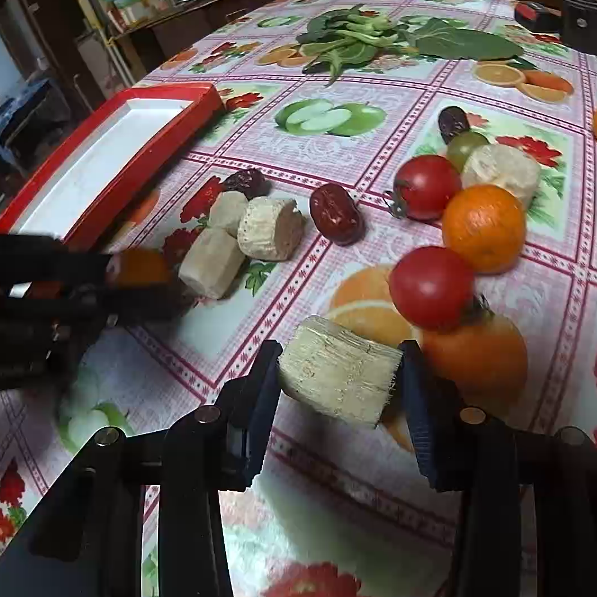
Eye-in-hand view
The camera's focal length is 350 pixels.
Input: Sorting the red tomato at (430,284) and the pale cylindrical chunk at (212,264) by pixel x in descending order, which comes first, the pale cylindrical chunk or the red tomato at (430,284)?
Output: the red tomato
Input: Of the pale cylindrical chunk and the red tomato at (430,284), how many sit further right in the photo than the red tomato at (430,284): none or one?
Output: none
